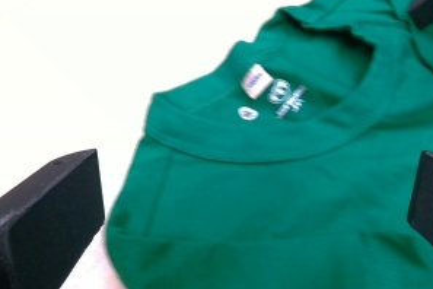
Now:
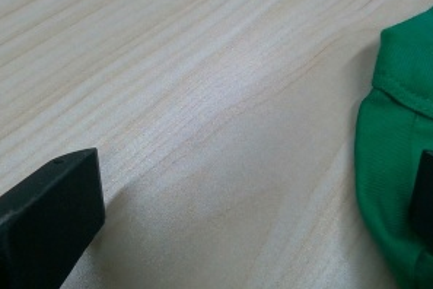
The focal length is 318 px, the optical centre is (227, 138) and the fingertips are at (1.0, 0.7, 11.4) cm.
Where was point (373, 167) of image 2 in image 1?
[136, 185]
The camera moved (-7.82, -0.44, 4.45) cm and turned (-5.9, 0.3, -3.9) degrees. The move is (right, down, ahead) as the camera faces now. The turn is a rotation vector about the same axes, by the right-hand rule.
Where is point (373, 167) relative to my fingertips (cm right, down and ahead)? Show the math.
Match in image 1: (136, 185)
Lens distortion: small
Corrected for the turn = (136, 185) rotated by (5.9, -0.3, 3.9) degrees = (133, 146)
Disparity in x = 133 - 373 = -240 px
Pixels from centre = 133 - 227 = -94 px
Depth = (focal length * move right - pixels from centre * move ahead) / disparity = (318 * (-7.82) - (-94) * 4.45) / (-240) = (-2486.76 - (-418.3)) / (-240) = -2068.46 / (-240) = 8.6 cm
Right of the camera = (x - centre x) * depth / focal length = (373 - 227) * 8.6 / 318 = 3.9 cm
Down from the camera = (y - centre y) * depth / focal length = (167 - 138) * 8.6 / 318 = 0.8 cm
Offset = (right, down, depth) - fingertips = (3.9, 0.8, 8.6) - (1.0, 0.7, 11.4) = (2.9, 0.1, -2.8) cm
If I closed now, would that point be between the fingertips? maybe
